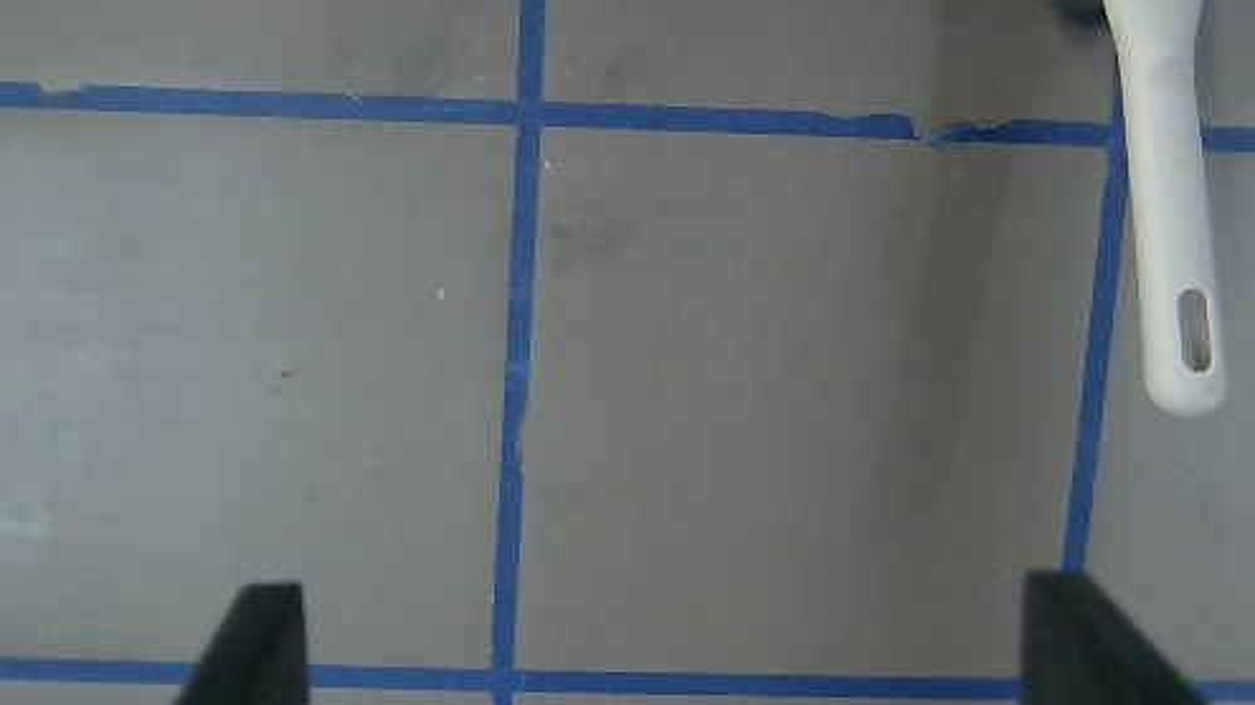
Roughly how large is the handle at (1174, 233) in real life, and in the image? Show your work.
Actual size ≈ 12.2 cm
Edge pixels: (1161, 65), (1188, 414)
Size in the image = sqrt((1188 - 1161)^2 + (414 - 65)^2) = 350 px
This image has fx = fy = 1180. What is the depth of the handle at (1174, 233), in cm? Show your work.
Distance = focal length * actual size / size in the image = 1180 * 12.2 / 350 = 41.1 cm
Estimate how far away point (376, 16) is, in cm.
45.4
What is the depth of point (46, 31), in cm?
45.2
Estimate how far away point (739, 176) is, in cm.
46.7
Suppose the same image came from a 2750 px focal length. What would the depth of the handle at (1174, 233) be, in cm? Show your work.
Distance = focal length * actual size / size in the image = 2750 * 12.2 / 350 = 95.9 cm
